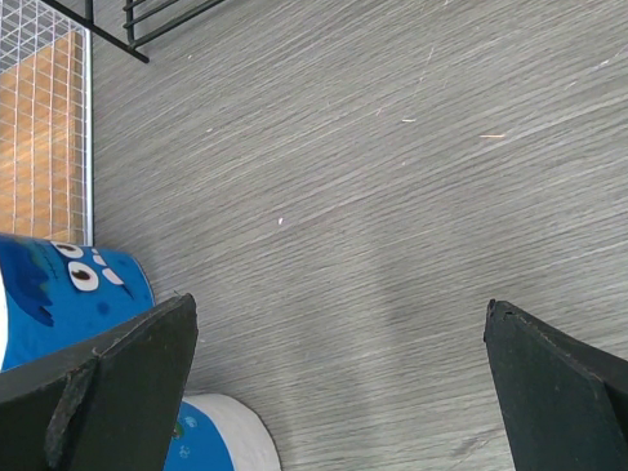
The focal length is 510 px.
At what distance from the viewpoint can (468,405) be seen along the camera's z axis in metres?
0.231

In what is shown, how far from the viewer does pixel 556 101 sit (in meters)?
0.233

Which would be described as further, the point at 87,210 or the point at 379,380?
the point at 87,210

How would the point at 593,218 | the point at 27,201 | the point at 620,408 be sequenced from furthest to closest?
the point at 27,201
the point at 593,218
the point at 620,408

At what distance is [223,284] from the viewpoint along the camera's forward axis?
1.039ft

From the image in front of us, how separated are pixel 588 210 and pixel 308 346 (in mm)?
158

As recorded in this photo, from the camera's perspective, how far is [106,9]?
0.423 metres

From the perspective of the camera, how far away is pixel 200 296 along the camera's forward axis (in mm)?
325

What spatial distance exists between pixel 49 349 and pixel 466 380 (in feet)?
0.709

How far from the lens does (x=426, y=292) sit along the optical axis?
251mm

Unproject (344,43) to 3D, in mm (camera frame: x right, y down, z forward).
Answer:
(19, -113, 300)

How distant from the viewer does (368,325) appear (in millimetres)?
264

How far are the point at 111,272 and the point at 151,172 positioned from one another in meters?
0.080

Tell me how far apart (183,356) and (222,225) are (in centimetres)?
19.1

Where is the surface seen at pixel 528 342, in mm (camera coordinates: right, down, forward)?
(49, 24, 111)

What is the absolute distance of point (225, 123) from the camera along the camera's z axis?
1.110ft

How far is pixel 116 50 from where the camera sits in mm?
409

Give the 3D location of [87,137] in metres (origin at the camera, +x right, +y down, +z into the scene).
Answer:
(-0.177, -0.077, 0.408)

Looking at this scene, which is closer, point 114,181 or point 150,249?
point 150,249

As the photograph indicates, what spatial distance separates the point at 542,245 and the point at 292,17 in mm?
210

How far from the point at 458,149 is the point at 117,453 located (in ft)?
0.685

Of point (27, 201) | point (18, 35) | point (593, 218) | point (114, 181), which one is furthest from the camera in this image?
point (18, 35)
